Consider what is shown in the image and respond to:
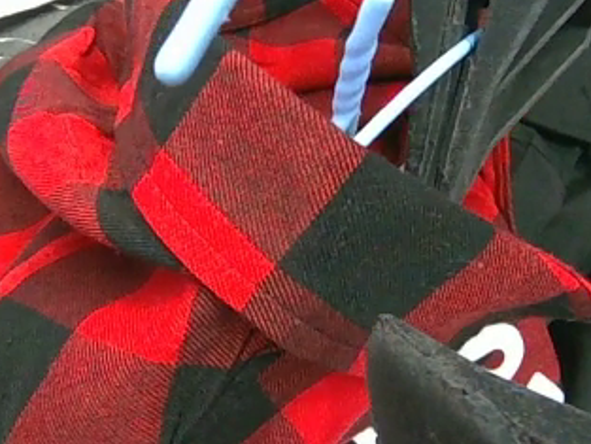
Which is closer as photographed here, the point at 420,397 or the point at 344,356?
the point at 420,397

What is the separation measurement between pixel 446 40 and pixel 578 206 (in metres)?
0.187

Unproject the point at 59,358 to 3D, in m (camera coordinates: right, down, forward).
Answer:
(-0.056, 0.033, 0.171)

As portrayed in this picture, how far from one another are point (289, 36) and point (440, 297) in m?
0.160

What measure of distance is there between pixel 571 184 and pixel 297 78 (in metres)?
0.162

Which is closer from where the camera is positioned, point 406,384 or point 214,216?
point 406,384

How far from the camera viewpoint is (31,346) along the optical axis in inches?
6.85

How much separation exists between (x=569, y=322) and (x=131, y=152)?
0.854ft

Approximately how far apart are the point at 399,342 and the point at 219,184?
1.81 inches

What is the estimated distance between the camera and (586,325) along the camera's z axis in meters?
0.350

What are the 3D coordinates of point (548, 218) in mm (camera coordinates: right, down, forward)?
(113, -1, 356)

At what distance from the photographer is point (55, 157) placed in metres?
0.182

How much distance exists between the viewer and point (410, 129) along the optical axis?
0.702ft

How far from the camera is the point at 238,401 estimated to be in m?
0.176

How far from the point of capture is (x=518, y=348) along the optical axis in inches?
11.61

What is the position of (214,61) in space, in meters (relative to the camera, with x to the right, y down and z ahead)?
(-0.016, -0.031, 0.142)

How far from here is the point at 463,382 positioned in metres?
0.109

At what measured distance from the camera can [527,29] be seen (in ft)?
0.648

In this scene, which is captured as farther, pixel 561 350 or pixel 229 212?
pixel 561 350

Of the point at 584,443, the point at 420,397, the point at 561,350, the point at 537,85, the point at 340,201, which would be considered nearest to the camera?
the point at 584,443

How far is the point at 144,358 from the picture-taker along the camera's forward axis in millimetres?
166

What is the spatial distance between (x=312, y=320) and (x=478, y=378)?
4.6cm

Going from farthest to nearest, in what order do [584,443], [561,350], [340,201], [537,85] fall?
[561,350] > [537,85] > [340,201] > [584,443]
